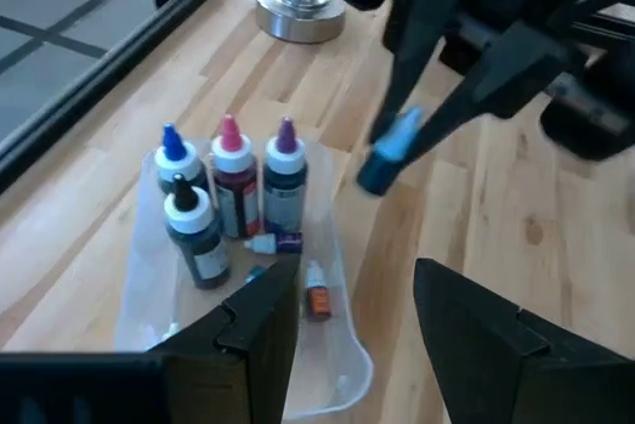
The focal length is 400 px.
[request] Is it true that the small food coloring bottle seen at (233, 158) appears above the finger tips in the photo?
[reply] yes
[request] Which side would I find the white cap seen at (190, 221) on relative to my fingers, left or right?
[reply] left
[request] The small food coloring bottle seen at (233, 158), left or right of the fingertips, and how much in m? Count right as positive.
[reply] -0.077
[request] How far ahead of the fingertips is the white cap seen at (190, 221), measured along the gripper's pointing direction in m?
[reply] 0.130
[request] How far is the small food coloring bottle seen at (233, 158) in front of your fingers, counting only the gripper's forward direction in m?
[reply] 0.172
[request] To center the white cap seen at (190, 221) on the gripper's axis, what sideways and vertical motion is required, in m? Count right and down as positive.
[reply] (-0.097, 0.035)
